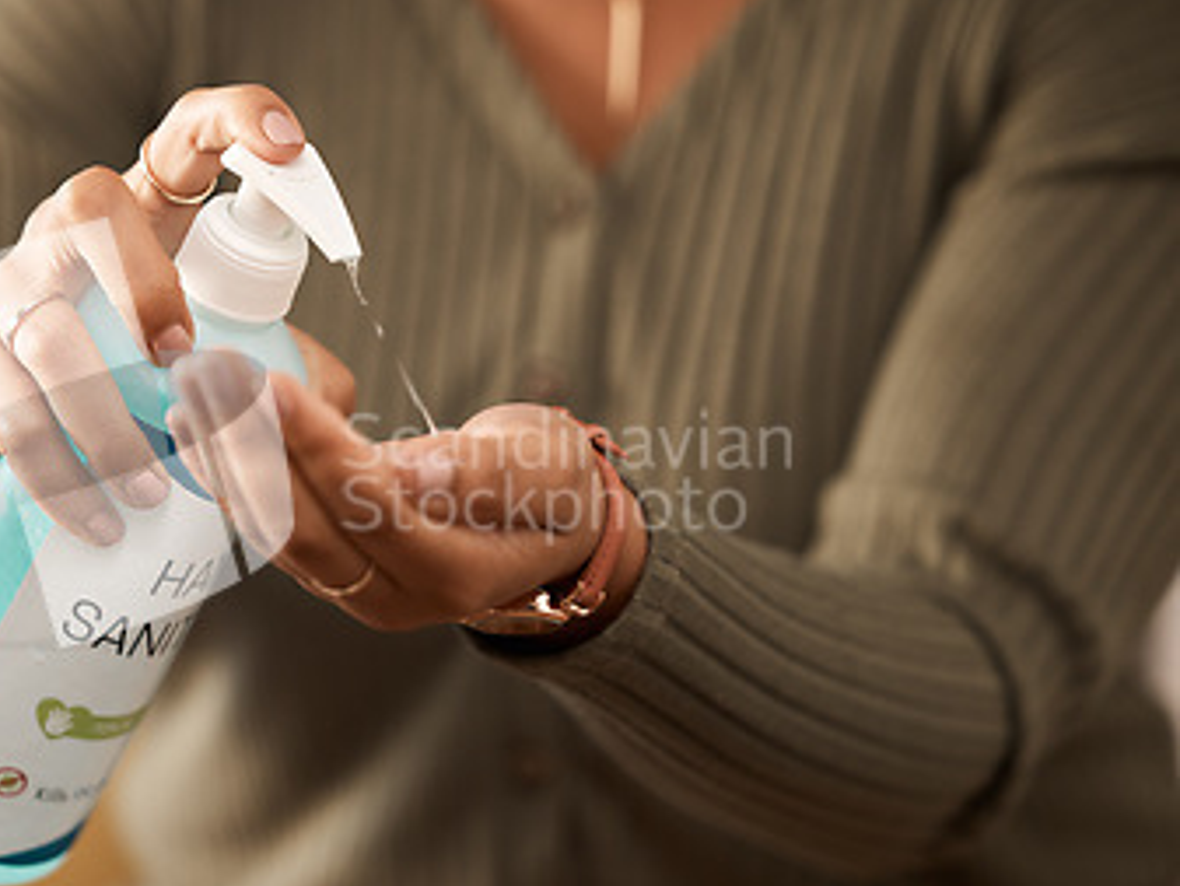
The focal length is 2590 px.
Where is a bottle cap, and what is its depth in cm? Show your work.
Position in the image: (264, 236)
Edge pixels: (197, 302), (327, 169)
Size in the image = sqrt((327 - 197)^2 + (302 - 169)^2) = 186 px
Physical size ≈ 4.5 cm
Distance = focal length * physical size / size in the image = 2590 * 4.5 / 186 = 62.7 cm
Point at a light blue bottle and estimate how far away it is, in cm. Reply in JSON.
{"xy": [78, 604], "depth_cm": 63.8}
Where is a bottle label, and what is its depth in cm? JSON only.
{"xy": [71, 677], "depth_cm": 65.2}
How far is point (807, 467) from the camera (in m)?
0.848
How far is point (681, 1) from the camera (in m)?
0.838
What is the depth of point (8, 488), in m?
0.641
